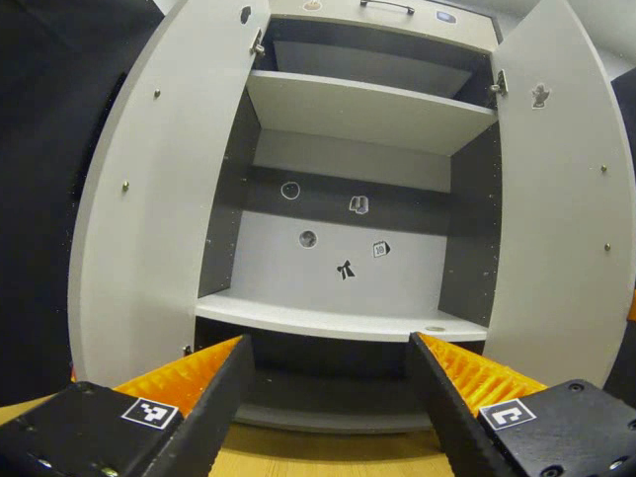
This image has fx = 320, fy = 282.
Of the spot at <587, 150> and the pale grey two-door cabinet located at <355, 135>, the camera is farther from the pale grey two-door cabinet located at <355, 135>.
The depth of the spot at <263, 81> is 477 mm.
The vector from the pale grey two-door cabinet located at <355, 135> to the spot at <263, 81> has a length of 266 mm.
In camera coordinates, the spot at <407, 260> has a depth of 689 mm.
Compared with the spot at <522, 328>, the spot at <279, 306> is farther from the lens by 261 mm.
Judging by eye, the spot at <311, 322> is 470 mm from the camera.
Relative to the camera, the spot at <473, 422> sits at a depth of 74 mm.
